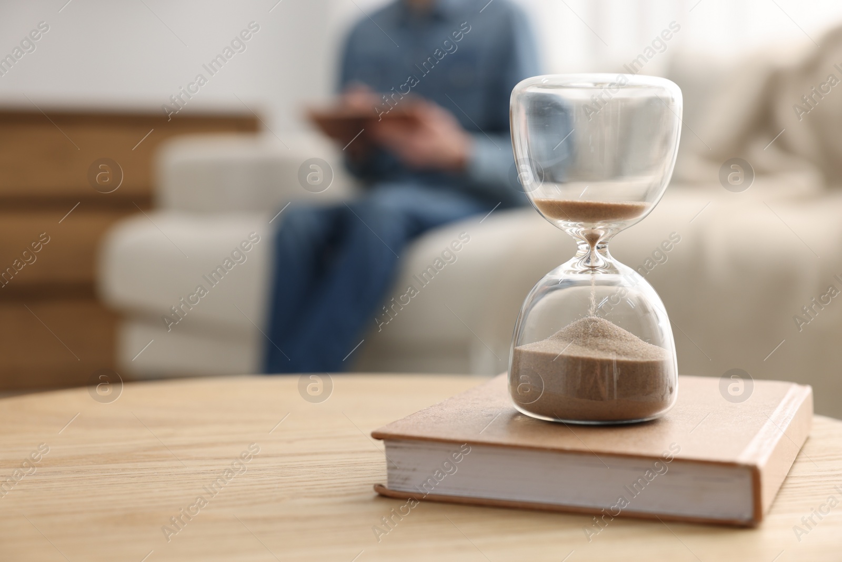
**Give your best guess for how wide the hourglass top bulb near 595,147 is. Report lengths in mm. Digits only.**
77

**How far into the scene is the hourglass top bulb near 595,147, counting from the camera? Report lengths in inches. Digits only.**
24.6

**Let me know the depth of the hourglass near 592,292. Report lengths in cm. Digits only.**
65.0

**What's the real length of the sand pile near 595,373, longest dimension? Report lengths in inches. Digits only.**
3.0

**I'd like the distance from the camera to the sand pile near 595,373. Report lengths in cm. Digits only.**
62.8

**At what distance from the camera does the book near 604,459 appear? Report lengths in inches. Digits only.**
22.8

